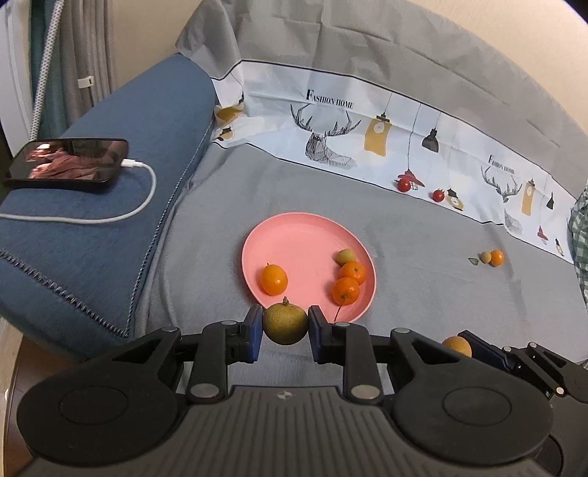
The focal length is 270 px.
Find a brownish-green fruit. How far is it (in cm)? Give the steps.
Position in the image: (284, 320)
Edge pixels: (269, 338), (300, 308)
Apparent span = √((300 − 269)² + (338 − 308)²) = 43 px
Physical span ≈ 2.3 cm
Depth = focal length × physical span / apparent span = 270 × 2.3 / 43 = 14.4 cm
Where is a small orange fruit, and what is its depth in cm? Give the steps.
Position in the image: (354, 270)
Edge pixels: (342, 266), (365, 275)
Apparent span = √((365 − 342)² + (275 − 266)²) = 25 px
Physical span ≈ 3.7 cm
Depth = focal length × physical span / apparent span = 270 × 3.7 / 25 = 40.0 cm
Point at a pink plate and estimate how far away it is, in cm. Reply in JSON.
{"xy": [303, 242], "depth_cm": 43.1}
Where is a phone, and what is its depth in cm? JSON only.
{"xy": [84, 163], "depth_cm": 22.2}
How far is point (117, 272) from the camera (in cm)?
24.4
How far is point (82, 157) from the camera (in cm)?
22.4
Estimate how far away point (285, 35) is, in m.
0.504
